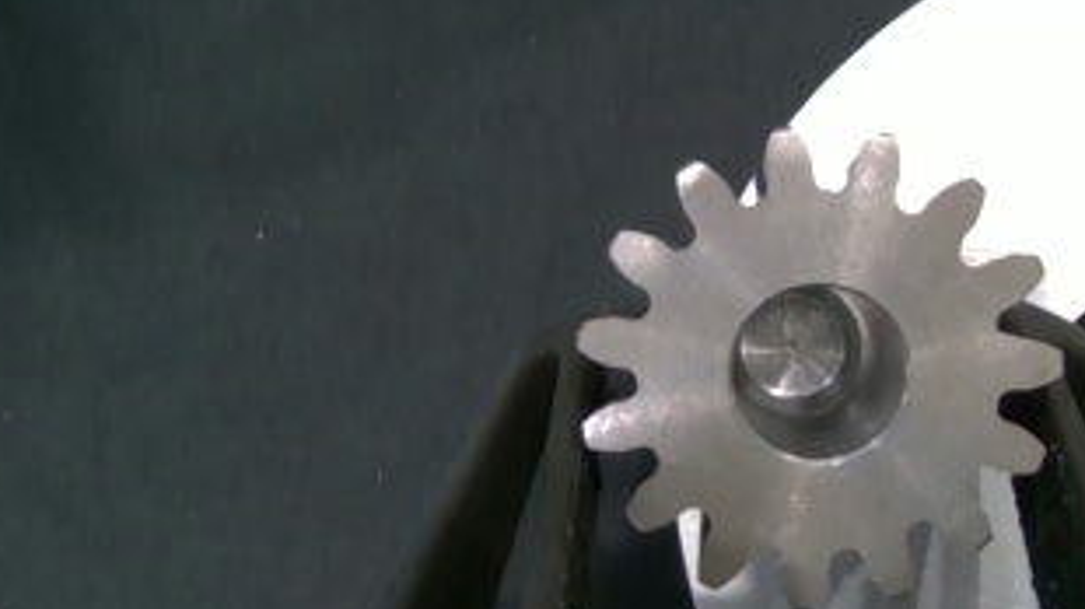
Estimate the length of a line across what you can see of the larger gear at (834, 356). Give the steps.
Physical span ≈ 3.8 cm
Edges: (671, 520), (978, 213)
Span in the image = √((978 − 671)² + (520 − 213)²) = 434 px
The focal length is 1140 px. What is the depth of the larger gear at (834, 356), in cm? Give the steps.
Distance = focal length × physical span / span in the image = 1140 × 3.8 / 434 = 10.0 cm
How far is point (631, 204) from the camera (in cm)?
15.5
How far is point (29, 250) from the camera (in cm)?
16.9
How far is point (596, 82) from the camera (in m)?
0.155
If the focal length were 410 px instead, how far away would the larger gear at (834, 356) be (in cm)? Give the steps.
Distance = focal length × physical span / span in the image = 410 × 3.8 / 434 = 3.6 cm
